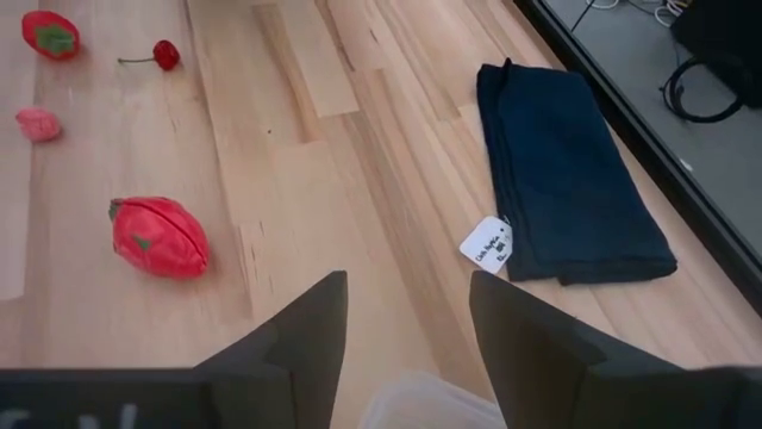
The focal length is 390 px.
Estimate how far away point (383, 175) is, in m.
0.337
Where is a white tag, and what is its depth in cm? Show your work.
Position in the image: (486, 242)
Opposite edges: (474, 230), (510, 257)
Size in the image = √((510 - 474)² + (257 - 230)²) = 45 px
True size ≈ 3.6 cm
Distance from the camera = focal length · true size / size in the image = 390 · 3.6 / 45 = 31.2 cm
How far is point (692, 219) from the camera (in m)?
0.353
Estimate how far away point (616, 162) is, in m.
0.356
